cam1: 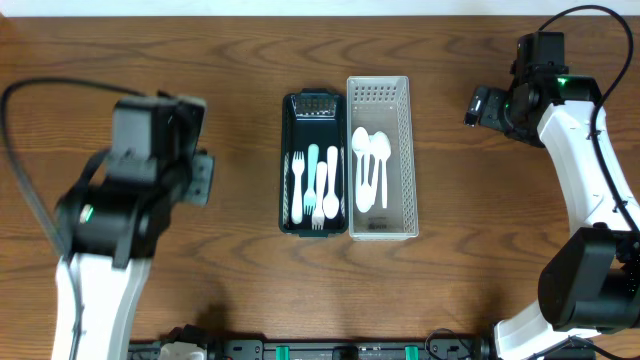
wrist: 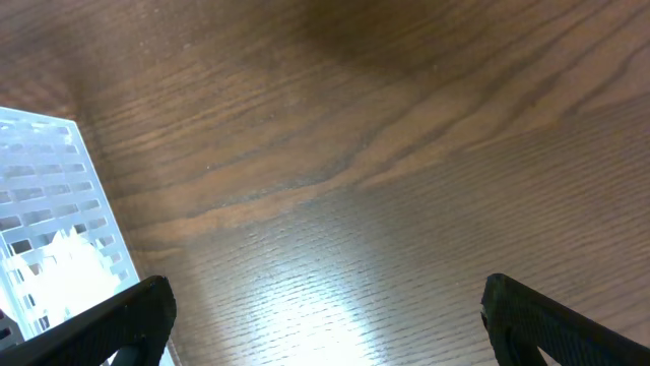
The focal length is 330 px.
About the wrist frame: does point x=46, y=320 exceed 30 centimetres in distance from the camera no
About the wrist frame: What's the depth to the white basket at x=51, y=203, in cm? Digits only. 20.0
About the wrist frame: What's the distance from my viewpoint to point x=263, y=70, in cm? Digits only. 22.8
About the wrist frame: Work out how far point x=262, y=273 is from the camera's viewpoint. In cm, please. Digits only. 24.2
